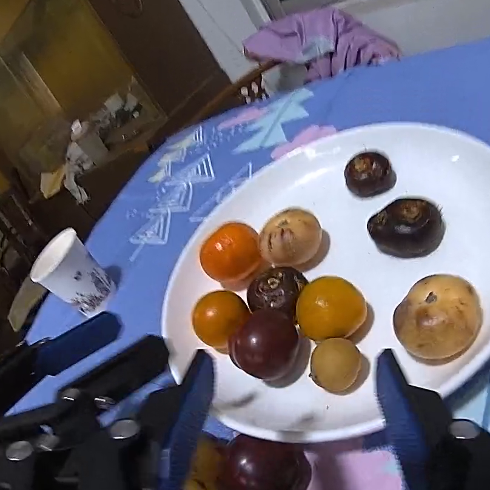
distance the dark wrinkled fruit at <407, 228> to the orange fruit at <332, 308> (centimetres): 7.2
the dark wrinkled fruit at <407, 228> width across (centimetres): 4.9
farther object (the dark wrinkled fruit at <407, 228> | the orange fruit at <332, 308>): dark wrinkled fruit
